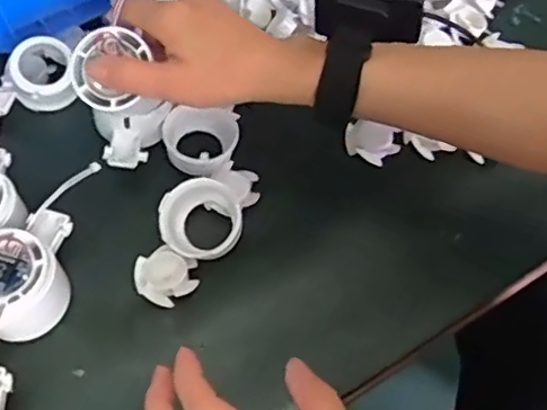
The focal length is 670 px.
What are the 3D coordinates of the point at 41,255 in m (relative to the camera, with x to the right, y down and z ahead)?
(-0.141, 0.030, 0.406)

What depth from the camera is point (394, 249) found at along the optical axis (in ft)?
1.559

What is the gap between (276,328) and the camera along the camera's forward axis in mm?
436

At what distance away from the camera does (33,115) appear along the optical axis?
1.714ft

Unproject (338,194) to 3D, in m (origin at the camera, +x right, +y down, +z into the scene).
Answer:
(0.049, -0.008, 0.494)

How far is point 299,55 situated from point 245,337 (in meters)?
0.182

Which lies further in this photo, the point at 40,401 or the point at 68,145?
the point at 68,145

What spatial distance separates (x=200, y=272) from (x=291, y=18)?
223mm

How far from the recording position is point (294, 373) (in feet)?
1.136

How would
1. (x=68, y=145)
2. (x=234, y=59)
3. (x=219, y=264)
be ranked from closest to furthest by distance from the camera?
(x=234, y=59)
(x=219, y=264)
(x=68, y=145)

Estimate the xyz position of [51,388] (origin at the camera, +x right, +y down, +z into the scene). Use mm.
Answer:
(-137, 113, 413)

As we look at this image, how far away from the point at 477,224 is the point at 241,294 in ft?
0.592

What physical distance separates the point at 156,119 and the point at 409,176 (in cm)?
19.2

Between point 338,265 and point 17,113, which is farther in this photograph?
point 17,113

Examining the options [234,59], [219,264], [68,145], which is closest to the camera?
[234,59]

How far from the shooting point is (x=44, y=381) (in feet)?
1.356

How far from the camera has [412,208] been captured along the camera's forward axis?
492 mm

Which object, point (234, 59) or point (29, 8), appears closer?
point (234, 59)

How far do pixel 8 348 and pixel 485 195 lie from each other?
344 millimetres

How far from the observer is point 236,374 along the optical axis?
0.424m

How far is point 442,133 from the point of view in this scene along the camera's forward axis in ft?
1.356

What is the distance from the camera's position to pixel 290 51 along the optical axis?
408 mm

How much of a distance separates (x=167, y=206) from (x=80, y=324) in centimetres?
9.5
